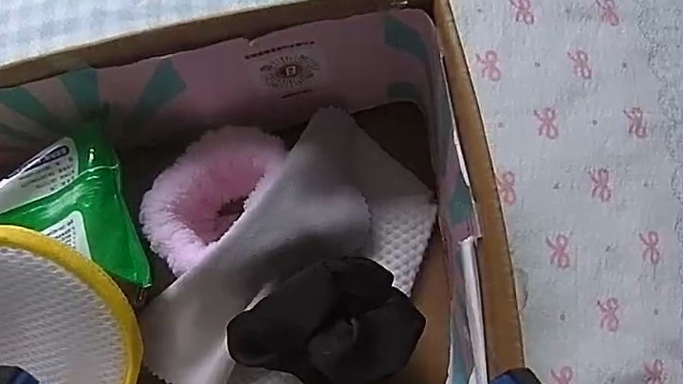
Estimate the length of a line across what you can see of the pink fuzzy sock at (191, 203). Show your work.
True size ~ 6.5 cm
Opposite edges: (151, 247), (261, 130)
Size in the image = sqrt((261 - 151)**2 + (247 - 130)**2) = 161 px
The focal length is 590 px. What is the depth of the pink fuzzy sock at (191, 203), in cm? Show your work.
Depth = focal length * true size / size in the image = 590 * 6.5 / 161 = 23.8 cm
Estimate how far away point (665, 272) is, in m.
0.224
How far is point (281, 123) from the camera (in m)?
0.259
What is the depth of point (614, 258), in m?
0.232
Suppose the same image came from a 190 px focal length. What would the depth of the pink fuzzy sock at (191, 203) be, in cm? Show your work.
Depth = focal length * true size / size in the image = 190 * 6.5 / 161 = 7.7 cm
